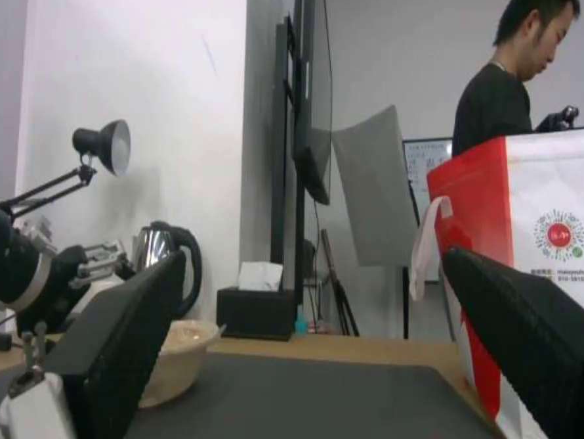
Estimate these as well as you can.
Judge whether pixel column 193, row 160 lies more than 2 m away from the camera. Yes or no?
no
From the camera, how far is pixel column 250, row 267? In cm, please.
92.6 cm
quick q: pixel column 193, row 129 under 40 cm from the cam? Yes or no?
no
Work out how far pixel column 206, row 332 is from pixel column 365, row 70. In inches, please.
113.3 in
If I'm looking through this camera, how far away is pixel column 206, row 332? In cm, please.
56.2 cm
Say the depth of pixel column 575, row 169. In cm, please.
36.3 cm
